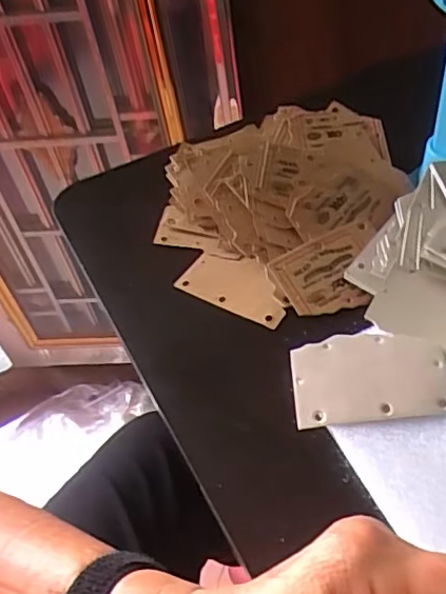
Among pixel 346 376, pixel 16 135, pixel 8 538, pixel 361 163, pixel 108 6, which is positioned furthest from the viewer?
pixel 16 135

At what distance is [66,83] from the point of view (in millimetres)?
763

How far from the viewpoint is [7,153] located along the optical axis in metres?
0.825

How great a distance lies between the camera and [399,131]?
25.69 inches

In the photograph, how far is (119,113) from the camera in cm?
76.9

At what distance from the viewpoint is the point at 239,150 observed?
433 mm

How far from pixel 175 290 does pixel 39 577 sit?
0.660ft

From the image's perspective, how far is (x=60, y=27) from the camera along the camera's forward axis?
0.709 m

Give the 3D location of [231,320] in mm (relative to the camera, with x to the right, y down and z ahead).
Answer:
(6, 16, 390)

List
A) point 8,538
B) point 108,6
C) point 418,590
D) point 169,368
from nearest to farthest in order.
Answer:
1. point 418,590
2. point 8,538
3. point 169,368
4. point 108,6

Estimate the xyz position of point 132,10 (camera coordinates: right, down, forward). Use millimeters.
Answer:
(-99, -317, 706)

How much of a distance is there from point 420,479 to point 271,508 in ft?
0.251

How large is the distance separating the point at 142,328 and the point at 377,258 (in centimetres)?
15.7

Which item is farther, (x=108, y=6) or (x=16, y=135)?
(x=16, y=135)

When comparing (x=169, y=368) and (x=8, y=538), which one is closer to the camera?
(x=8, y=538)

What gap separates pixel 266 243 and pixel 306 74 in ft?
2.236

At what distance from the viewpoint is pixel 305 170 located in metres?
0.415

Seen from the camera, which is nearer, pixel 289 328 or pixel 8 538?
pixel 8 538

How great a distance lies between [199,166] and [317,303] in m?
0.132

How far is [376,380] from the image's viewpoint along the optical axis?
1.059 ft

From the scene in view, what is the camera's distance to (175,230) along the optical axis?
439 mm

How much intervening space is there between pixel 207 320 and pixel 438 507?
0.602 feet

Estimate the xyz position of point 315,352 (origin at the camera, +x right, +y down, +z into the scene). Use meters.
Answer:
(0.054, 0.032, 0.343)
